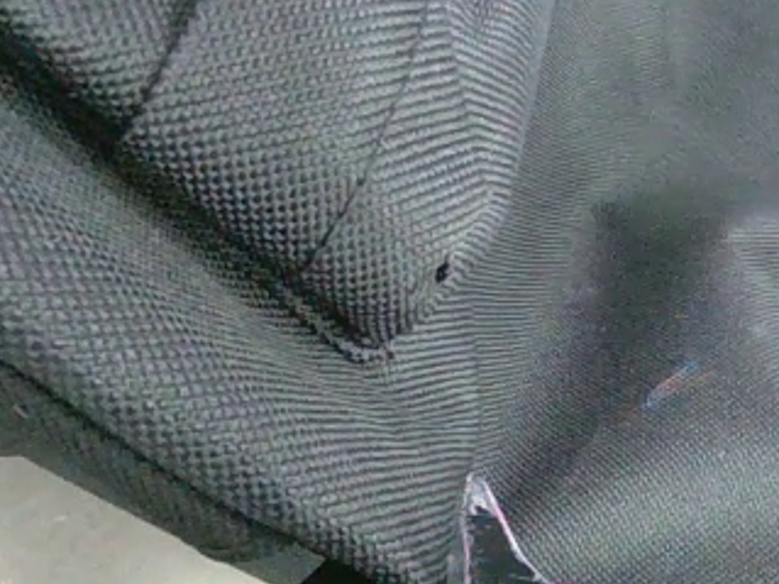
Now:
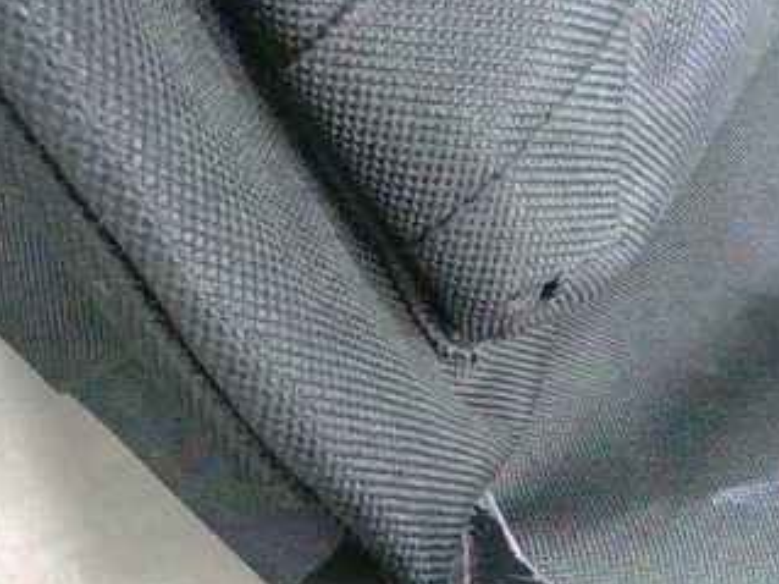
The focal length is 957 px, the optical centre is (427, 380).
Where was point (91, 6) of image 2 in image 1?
moved
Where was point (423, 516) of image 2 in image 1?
moved
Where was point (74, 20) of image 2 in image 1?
moved
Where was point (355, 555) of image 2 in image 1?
on the gripper
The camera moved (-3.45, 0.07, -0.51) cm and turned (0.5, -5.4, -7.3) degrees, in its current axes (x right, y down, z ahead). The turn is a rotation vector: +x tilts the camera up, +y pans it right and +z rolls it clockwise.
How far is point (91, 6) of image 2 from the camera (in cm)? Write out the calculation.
Same point in image 1: it moved, so can't triangulate
Estimated depth ≈ 8.4 cm
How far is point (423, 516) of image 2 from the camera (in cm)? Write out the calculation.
Same point in image 1: it moved, so can't triangulate
Estimated depth ≈ 10.6 cm
